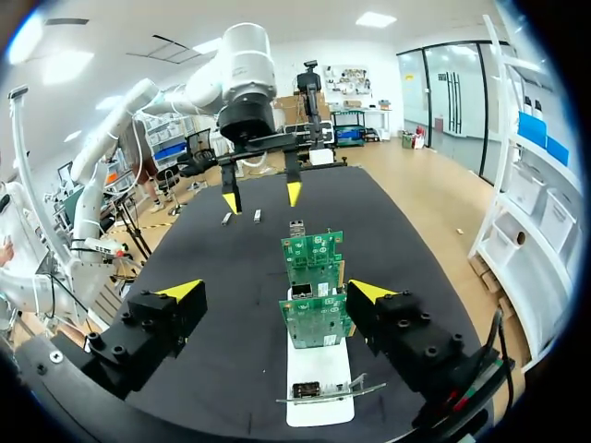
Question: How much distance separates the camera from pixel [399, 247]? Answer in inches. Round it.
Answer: 13 inches

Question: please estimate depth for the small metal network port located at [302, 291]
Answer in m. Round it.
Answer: 0.14 metres

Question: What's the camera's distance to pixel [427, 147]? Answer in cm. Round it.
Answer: 309 centimetres

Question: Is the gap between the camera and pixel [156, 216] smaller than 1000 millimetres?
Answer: no

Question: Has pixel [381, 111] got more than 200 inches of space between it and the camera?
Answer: no

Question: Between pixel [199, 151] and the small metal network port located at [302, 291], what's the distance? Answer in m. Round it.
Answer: 2.53 metres

